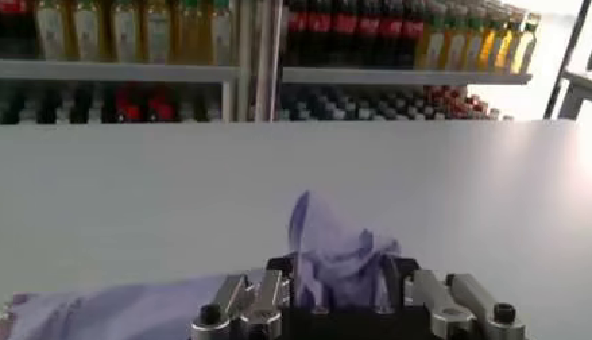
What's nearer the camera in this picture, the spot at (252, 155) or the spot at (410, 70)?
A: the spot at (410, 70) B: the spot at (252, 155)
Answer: B: the spot at (252, 155)
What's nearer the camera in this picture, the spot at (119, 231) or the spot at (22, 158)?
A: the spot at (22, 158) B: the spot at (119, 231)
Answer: B: the spot at (119, 231)
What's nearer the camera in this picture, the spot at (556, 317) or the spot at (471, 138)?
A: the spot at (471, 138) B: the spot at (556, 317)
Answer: B: the spot at (556, 317)
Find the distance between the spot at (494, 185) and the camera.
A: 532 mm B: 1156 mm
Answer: A: 532 mm
